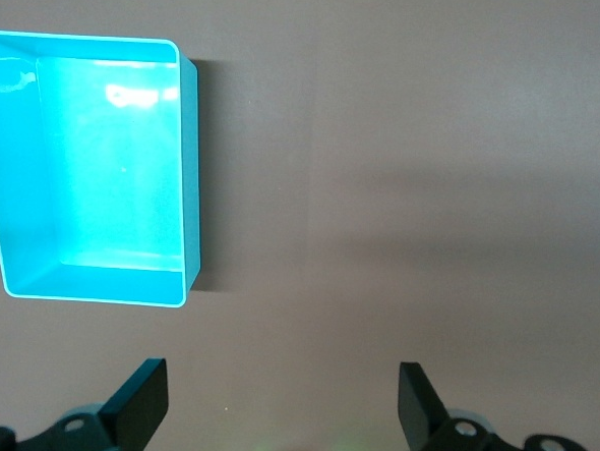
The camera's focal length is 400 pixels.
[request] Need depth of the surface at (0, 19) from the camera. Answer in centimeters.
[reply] About 53.6 cm
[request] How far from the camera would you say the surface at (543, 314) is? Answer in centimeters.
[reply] About 59.6 cm
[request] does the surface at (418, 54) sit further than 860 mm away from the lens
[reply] No
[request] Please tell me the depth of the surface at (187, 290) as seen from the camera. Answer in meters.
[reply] About 0.520 m
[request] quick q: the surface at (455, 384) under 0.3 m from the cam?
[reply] No
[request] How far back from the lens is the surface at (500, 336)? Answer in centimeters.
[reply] About 60.7 cm
